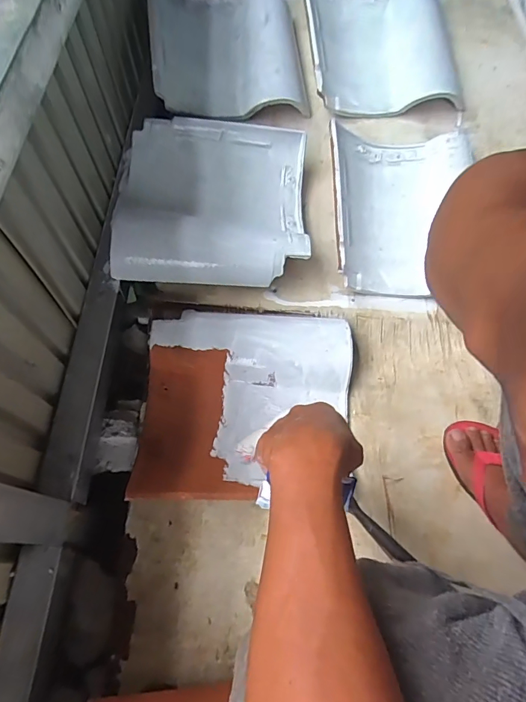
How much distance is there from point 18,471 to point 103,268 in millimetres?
334

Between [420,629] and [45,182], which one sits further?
[45,182]

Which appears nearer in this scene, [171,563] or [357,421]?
[171,563]

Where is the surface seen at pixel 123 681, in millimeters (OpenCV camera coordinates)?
(-166, 391, 497)

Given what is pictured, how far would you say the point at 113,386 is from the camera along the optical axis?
2.315ft

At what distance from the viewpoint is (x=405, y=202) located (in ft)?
2.743

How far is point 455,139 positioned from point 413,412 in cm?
53.5

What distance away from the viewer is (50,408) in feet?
1.881

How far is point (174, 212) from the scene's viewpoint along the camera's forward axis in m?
0.734

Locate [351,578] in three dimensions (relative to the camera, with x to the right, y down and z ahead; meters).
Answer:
(0.054, 0.139, 0.256)

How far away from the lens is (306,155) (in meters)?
0.833

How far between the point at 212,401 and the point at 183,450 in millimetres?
89

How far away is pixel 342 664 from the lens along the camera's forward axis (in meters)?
0.223

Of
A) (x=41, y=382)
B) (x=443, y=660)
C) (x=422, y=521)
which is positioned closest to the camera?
(x=443, y=660)

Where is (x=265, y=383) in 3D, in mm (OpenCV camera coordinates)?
(4, 53, 678)

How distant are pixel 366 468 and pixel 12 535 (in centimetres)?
47.2

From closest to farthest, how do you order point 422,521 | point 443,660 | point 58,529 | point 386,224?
point 443,660 → point 58,529 → point 422,521 → point 386,224

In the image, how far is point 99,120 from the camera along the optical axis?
70.3 cm

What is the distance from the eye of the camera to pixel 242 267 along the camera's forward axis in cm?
68.2

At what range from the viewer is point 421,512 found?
63.5 centimetres

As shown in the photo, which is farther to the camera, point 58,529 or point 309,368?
point 309,368

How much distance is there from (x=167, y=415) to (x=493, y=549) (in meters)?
0.530

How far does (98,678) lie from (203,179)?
773mm
